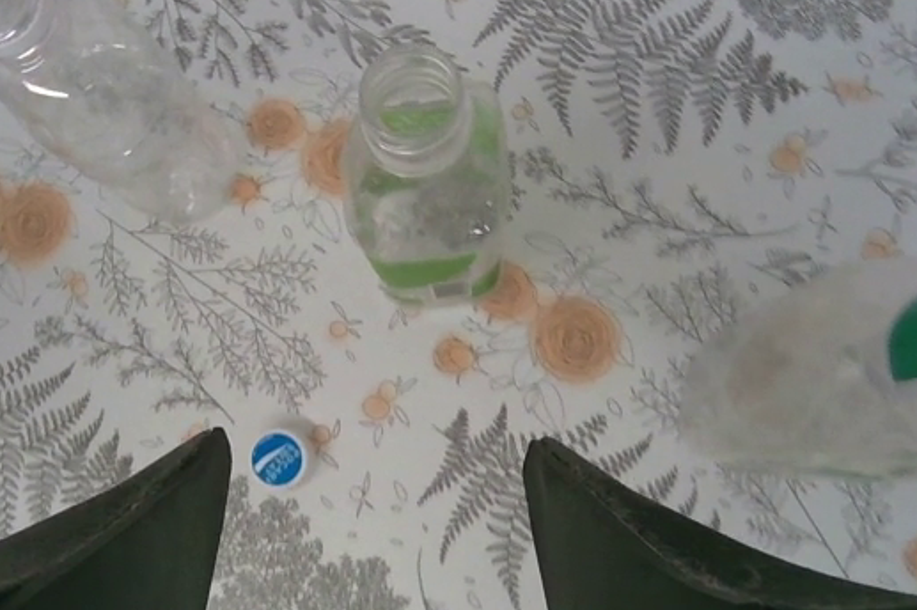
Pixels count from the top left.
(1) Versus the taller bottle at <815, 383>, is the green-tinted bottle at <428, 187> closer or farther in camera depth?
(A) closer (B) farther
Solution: A
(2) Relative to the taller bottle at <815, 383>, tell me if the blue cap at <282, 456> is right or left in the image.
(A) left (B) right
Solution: A
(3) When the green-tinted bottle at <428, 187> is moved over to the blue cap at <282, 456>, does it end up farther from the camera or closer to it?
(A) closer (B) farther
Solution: B
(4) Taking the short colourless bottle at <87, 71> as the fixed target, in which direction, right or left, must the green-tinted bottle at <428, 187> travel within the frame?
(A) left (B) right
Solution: A
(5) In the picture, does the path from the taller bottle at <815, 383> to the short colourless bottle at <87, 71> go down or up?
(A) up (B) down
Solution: A
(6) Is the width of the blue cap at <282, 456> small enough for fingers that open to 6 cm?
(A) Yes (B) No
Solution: A
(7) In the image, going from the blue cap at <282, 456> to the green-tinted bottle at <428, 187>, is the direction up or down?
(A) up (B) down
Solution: A
